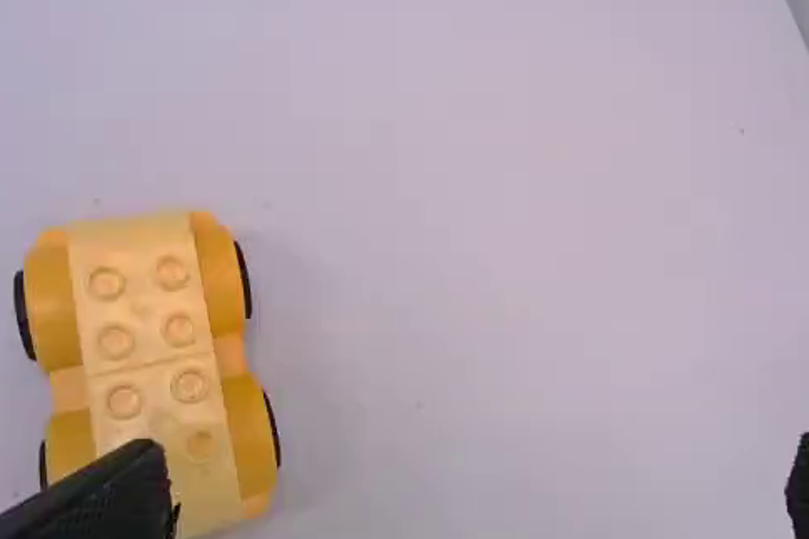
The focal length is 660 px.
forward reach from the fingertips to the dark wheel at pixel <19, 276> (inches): 3
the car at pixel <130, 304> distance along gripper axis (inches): 3
